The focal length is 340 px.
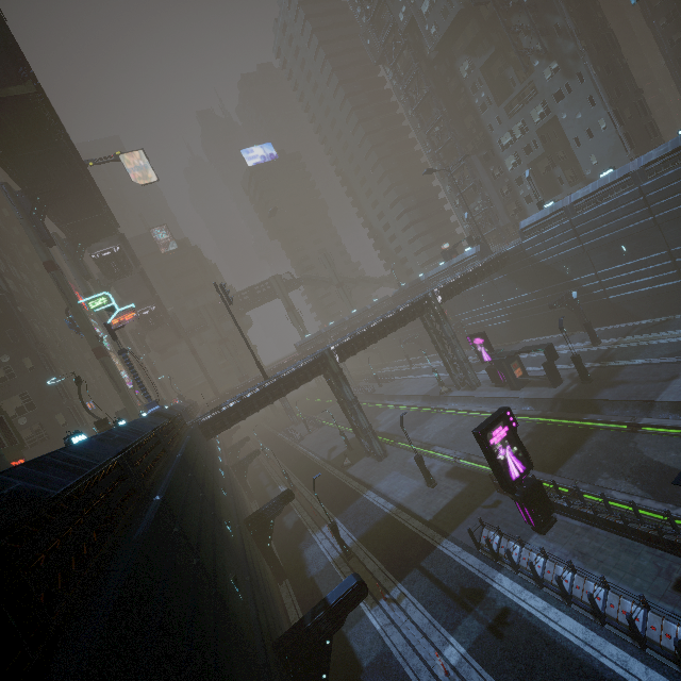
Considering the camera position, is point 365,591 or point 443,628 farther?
point 443,628

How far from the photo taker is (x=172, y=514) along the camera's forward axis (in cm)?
874

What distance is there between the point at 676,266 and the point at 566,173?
81.5 ft

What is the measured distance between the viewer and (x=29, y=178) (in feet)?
101

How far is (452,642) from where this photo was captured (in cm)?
1390

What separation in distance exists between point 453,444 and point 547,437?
319 inches

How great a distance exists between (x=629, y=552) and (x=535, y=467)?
30.3 feet

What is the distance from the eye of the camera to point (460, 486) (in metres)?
23.1

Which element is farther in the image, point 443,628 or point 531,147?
point 531,147

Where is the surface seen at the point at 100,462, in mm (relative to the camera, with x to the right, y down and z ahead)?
(-5439, 2762, 7719)

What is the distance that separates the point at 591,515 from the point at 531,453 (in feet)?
30.5

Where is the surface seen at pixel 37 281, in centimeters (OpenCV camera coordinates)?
(-4245, -828, 4775)

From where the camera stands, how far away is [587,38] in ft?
137

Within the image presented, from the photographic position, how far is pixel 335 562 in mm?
22188

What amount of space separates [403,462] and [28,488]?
1122 inches

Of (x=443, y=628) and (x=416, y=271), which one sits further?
(x=416, y=271)

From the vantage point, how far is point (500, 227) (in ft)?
178

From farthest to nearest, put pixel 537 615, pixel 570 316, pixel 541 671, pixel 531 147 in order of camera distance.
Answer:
pixel 531 147, pixel 570 316, pixel 537 615, pixel 541 671

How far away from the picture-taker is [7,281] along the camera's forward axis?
39812mm

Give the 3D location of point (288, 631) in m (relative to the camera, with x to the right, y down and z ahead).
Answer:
(-1.81, 10.19, 11.92)

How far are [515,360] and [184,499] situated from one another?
30861mm

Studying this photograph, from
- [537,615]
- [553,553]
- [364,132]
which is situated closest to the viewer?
[537,615]

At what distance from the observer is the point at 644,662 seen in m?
10.5
